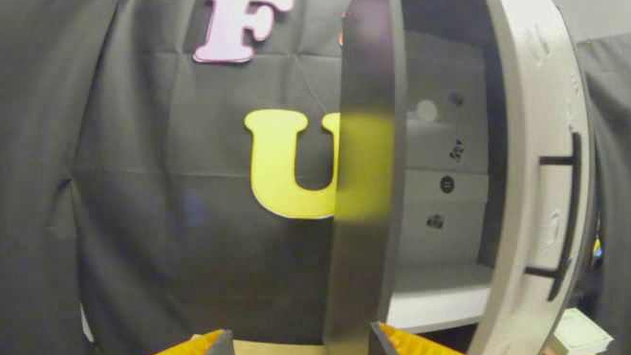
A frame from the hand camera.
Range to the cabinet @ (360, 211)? About 44.5 centimeters from the camera.
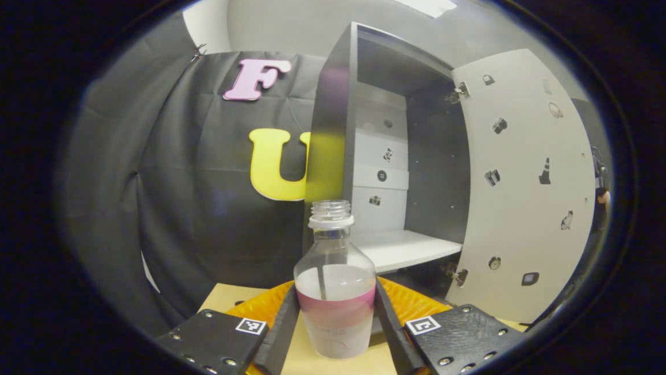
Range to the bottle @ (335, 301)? About 9.4 centimeters from the camera.
